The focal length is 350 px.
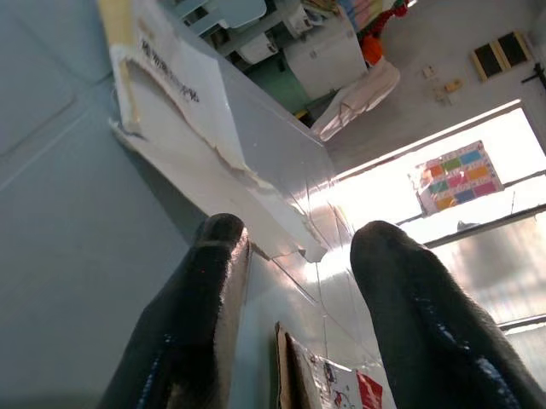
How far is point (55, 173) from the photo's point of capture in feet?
0.333

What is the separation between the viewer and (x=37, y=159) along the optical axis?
9.8 centimetres

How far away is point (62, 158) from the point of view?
4.15 inches

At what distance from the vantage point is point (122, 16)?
0.159m

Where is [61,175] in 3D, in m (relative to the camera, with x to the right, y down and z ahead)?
(-0.064, -0.008, 0.103)

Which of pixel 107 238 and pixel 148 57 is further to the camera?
pixel 148 57

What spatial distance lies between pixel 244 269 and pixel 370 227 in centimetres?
3.7

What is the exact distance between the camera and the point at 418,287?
0.070 m

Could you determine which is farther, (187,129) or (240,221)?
(187,129)

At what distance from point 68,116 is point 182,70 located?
0.109 m

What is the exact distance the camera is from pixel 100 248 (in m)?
0.104

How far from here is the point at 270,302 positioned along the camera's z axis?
0.203 meters

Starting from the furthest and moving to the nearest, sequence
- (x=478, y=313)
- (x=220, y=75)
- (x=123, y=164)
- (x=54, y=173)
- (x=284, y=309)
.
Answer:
(x=220, y=75)
(x=284, y=309)
(x=123, y=164)
(x=54, y=173)
(x=478, y=313)

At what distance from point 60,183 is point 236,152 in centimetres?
14.9

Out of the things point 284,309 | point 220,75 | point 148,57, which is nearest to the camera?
point 148,57

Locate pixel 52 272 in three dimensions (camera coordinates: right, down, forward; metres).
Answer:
(-0.057, 0.018, 0.088)

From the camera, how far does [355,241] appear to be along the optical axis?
10.1 cm

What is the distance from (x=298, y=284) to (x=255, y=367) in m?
0.105

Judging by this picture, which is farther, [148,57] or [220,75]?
[220,75]

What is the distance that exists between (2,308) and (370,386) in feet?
0.921

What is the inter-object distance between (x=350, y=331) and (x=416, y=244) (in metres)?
0.280

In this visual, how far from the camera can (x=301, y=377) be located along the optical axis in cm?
17.2

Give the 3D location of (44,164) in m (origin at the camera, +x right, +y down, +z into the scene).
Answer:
(-0.067, -0.011, 0.099)
